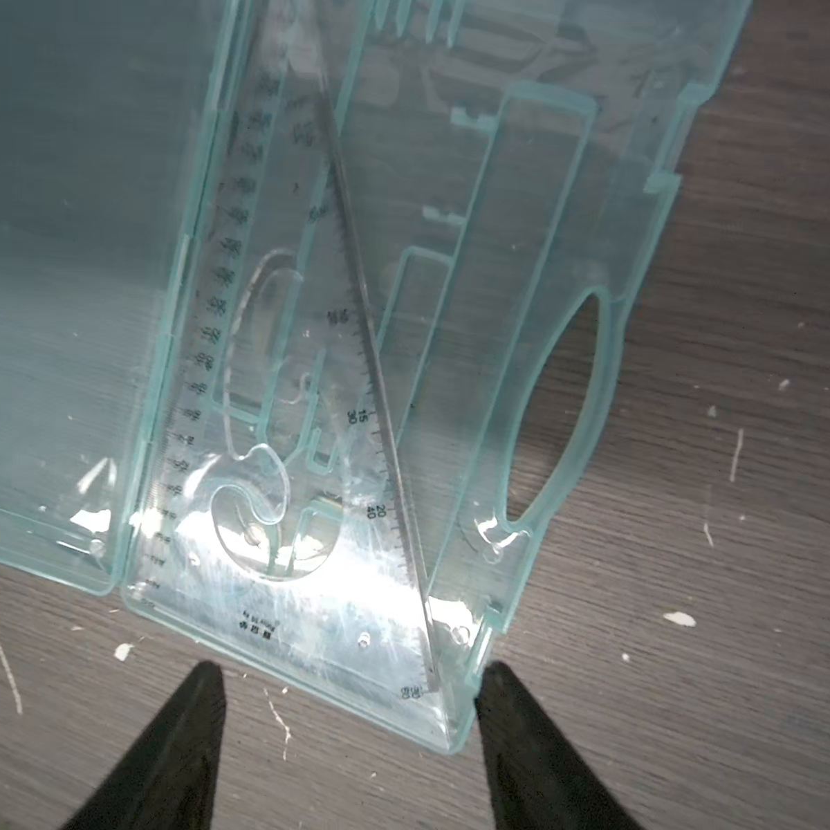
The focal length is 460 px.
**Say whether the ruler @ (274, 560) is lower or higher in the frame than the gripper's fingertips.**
higher

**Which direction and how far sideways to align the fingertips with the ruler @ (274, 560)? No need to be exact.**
left 4 cm

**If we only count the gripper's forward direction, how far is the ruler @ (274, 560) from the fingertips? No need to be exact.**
8 cm

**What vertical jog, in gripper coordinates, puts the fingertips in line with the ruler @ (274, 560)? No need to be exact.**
down 4 cm

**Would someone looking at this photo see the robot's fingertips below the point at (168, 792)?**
no

